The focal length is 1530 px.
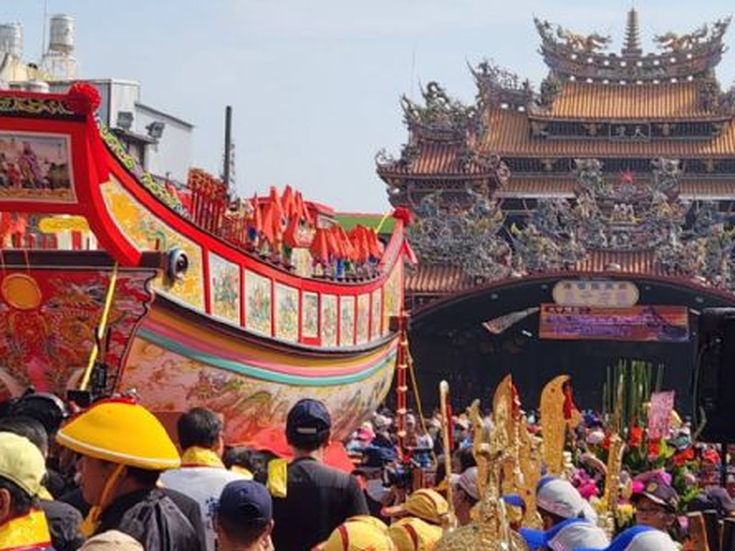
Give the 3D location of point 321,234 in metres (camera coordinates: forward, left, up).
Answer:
(19.80, 0.59, 0.53)

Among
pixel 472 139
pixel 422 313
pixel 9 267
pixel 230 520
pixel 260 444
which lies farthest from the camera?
pixel 472 139

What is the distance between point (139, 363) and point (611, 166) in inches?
1247

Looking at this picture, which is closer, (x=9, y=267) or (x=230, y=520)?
(x=230, y=520)

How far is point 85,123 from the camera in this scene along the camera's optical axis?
12.8 m

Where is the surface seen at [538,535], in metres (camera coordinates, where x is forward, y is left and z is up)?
(5.77, -0.64, -0.97)

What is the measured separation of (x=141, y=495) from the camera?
4923 mm

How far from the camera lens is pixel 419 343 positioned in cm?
3870

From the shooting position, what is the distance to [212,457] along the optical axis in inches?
251

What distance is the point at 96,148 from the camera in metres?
13.1

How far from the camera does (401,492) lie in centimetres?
1039

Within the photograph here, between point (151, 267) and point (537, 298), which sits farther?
point (537, 298)

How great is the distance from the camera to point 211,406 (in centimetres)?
1570

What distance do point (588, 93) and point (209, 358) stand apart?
32727 millimetres

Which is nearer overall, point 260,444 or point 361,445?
point 361,445

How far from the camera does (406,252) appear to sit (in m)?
27.3

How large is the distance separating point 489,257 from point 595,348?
4.43 meters

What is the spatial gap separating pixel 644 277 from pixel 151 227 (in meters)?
23.2

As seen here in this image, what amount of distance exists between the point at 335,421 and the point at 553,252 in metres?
21.6

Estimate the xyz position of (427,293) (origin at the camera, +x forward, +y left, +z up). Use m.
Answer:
(39.68, -1.56, -0.47)

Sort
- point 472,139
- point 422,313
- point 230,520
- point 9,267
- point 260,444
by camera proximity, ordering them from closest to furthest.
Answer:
point 230,520
point 9,267
point 260,444
point 422,313
point 472,139

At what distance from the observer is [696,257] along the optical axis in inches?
1574

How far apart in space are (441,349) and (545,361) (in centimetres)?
269
